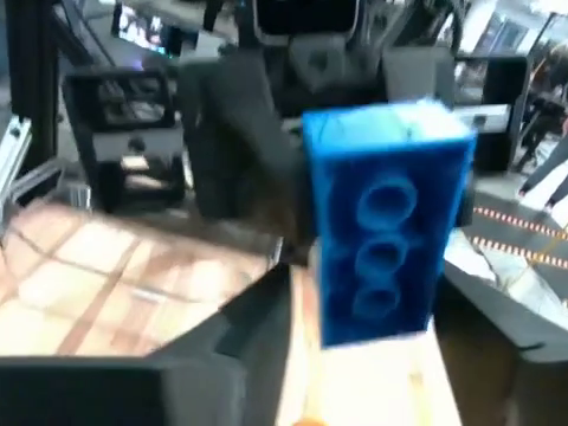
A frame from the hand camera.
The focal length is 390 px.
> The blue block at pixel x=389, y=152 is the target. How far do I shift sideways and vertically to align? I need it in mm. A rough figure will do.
Right 3 mm and up 42 mm.
